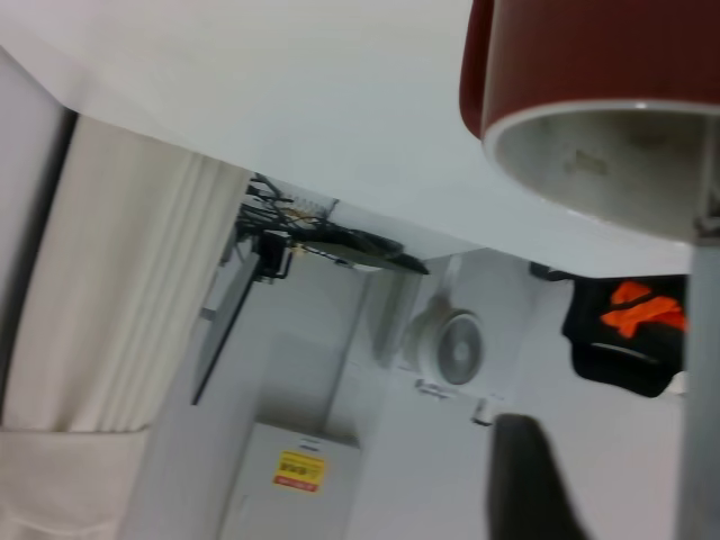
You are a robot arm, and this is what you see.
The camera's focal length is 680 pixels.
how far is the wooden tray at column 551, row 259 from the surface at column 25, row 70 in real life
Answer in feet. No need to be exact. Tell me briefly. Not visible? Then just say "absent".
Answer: absent
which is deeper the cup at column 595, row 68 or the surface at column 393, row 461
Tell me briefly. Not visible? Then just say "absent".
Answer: The surface at column 393, row 461 is further away.
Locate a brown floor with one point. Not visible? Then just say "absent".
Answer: absent
